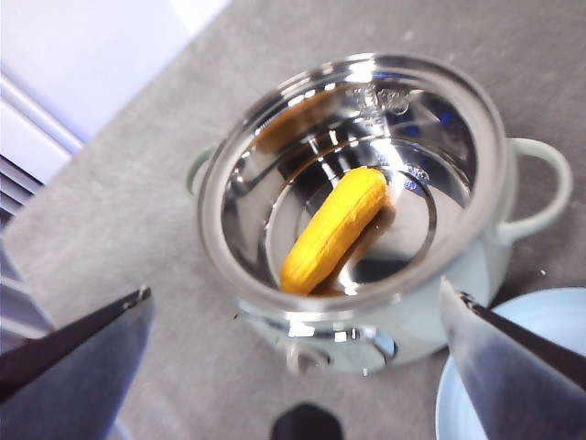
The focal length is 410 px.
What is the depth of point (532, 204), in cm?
38.0
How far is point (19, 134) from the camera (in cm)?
118.1
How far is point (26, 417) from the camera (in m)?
0.07
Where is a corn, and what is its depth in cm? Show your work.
Location: (333, 228)
Edge pixels: (313, 216), (350, 245)
Apparent size = sqrt((350 - 313)^2 + (245 - 216)^2) = 47 px
Actual size: about 4.0 cm
Depth = focal length * actual size / apparent size = 410 * 4.0 / 47 = 34.9 cm
